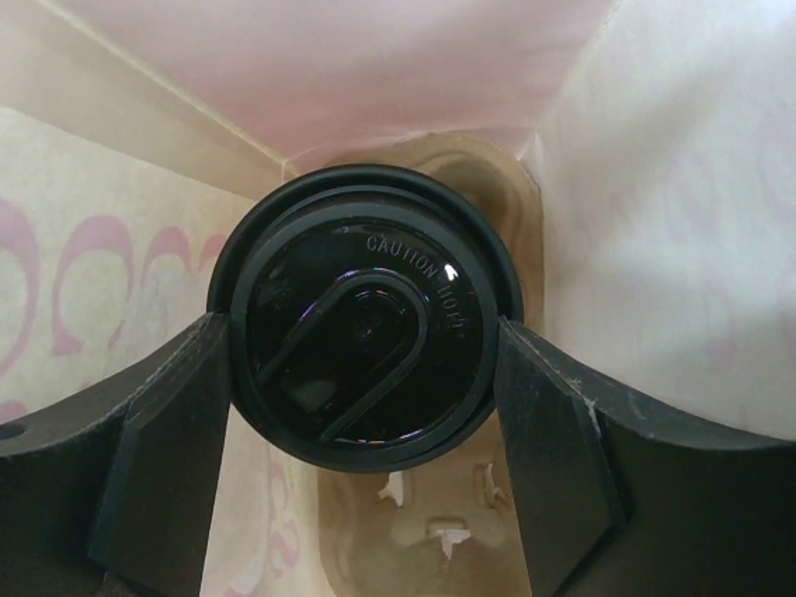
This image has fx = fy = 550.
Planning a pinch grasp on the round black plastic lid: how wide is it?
2.9 in
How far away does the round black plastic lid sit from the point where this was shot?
5.5 in
